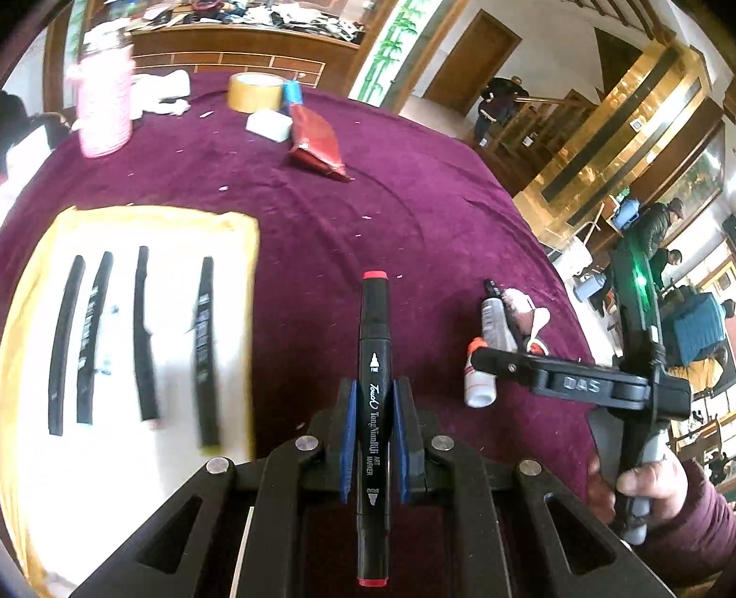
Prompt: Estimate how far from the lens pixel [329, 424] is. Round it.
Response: 9cm.

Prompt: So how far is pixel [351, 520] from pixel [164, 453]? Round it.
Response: 13cm.

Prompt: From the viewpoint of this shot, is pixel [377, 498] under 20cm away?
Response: Yes.

